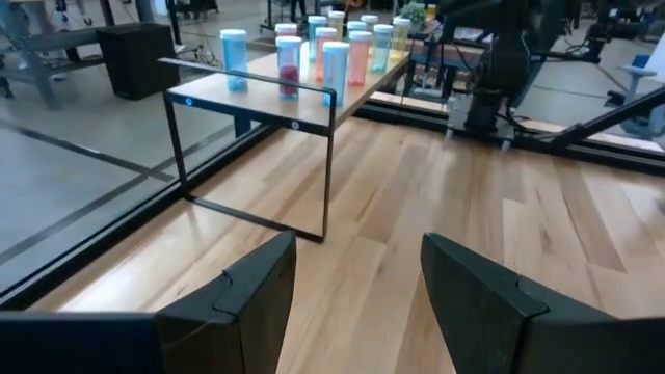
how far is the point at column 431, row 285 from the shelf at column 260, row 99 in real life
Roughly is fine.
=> 0.31 metres
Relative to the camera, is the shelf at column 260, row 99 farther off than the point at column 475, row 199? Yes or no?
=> no
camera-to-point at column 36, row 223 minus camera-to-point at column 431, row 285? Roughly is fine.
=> 1.53 metres
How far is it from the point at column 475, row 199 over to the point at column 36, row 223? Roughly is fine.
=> 2.03 metres
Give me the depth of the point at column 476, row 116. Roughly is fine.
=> 0.65 metres
